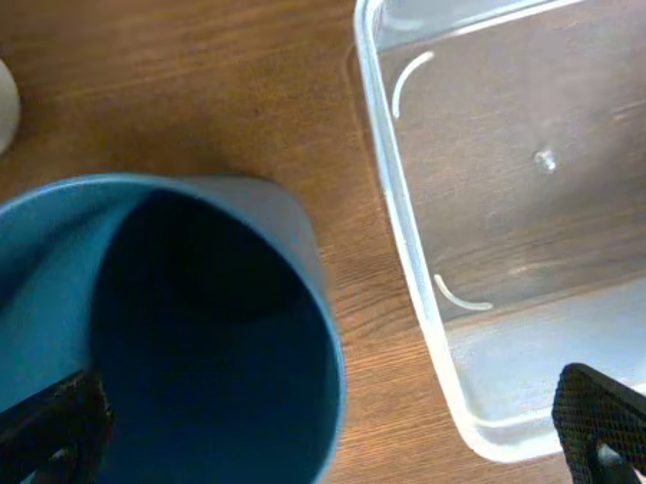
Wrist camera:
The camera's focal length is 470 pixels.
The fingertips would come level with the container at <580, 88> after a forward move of 7.5 inches.
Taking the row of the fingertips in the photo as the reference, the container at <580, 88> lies above it.
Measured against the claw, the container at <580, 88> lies right.
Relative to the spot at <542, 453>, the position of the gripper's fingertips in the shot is higher.
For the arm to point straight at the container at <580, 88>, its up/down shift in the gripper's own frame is 1.1 inches up.
